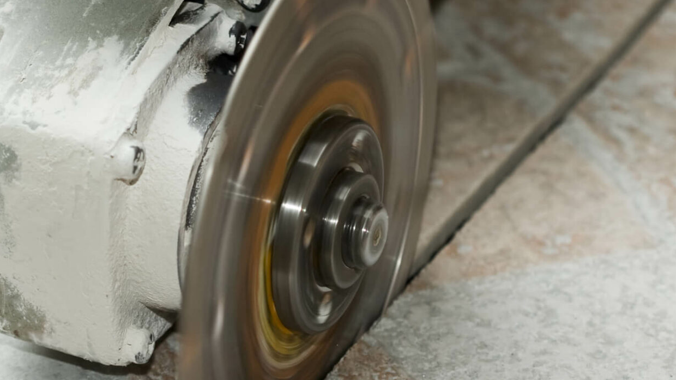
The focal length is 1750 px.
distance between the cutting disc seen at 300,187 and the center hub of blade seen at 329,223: 1 cm.
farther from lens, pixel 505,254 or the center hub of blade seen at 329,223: Pixel 505,254.
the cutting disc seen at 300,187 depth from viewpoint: 34 cm.
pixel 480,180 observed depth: 45 cm.
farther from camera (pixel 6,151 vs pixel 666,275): Pixel 666,275.
